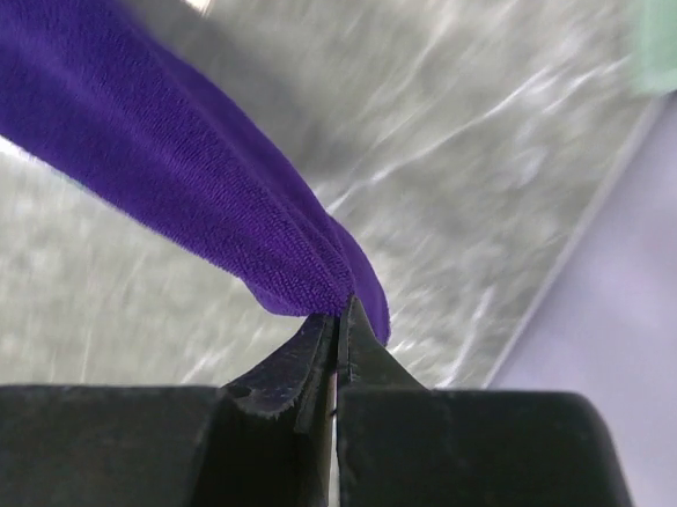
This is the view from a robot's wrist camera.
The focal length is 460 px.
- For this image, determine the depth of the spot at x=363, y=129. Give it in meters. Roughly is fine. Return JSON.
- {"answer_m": 0.31}
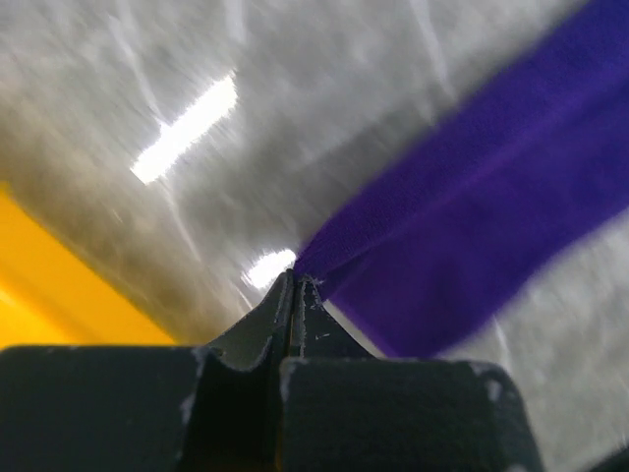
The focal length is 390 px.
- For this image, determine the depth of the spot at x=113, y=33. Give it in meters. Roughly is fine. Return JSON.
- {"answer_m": 0.15}
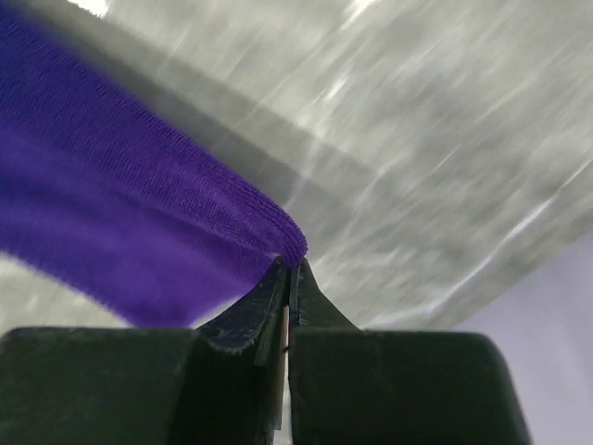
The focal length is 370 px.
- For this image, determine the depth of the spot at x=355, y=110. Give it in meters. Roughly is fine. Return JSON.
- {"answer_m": 0.16}
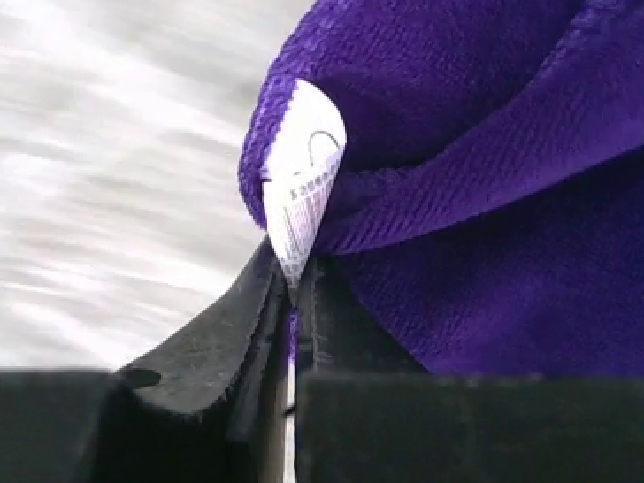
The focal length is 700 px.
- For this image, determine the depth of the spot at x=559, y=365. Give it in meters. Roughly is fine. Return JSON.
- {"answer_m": 0.18}
